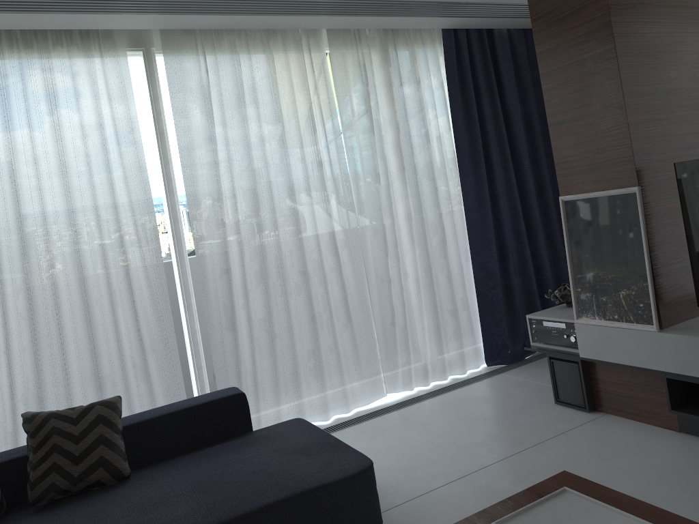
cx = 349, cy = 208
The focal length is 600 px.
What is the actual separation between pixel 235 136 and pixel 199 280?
936mm

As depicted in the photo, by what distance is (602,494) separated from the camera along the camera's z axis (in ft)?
5.98

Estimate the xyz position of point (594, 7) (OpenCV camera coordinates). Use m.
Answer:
(1.22, -1.00, 2.99)

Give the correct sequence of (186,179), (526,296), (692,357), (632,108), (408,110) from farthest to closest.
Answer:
(526,296)
(408,110)
(186,179)
(632,108)
(692,357)

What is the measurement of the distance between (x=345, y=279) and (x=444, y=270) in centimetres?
79

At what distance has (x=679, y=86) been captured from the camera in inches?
123

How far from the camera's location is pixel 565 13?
10.3ft

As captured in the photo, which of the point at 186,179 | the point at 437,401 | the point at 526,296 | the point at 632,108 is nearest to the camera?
the point at 632,108

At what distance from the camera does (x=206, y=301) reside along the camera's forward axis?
3.59 metres

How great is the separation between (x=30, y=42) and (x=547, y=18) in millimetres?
2846

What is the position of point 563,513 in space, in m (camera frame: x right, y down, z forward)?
(0.62, 0.88, 1.75)

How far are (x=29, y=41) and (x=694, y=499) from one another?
12.7 feet

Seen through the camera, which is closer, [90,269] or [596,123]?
[596,123]

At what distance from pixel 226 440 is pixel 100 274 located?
3.93 feet

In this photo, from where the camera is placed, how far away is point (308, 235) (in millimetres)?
3966

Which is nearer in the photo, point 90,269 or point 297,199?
point 90,269

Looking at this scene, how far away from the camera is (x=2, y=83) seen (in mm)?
3213

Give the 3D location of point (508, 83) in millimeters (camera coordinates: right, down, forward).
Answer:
(1262, -987, 4773)

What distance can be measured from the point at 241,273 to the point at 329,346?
2.56ft

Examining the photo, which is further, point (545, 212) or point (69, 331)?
point (545, 212)

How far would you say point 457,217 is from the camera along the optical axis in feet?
14.9

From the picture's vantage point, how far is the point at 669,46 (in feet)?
10.2

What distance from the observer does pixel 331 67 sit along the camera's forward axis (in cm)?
436
